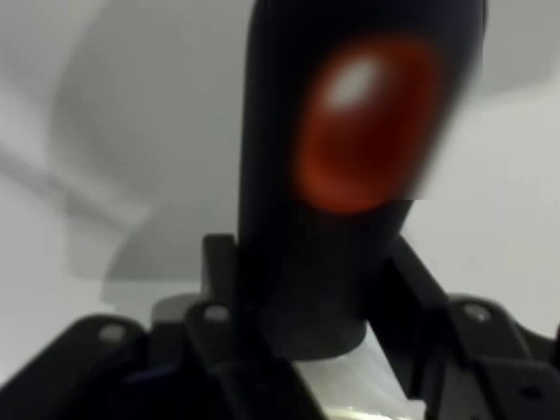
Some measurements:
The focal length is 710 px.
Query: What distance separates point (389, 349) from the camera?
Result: 157 mm
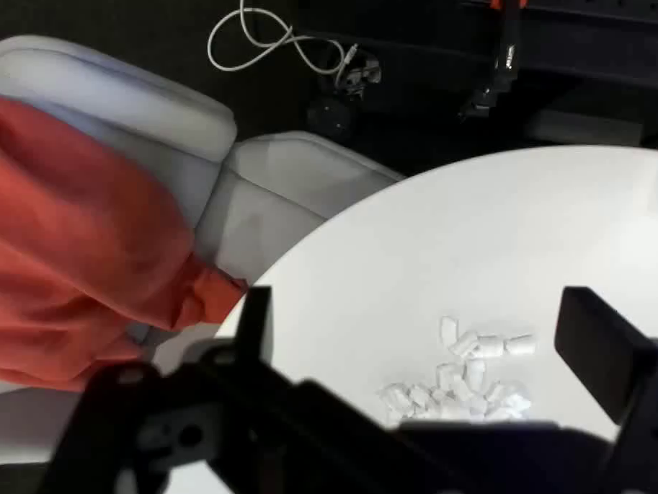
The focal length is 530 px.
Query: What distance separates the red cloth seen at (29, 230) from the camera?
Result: 590 mm
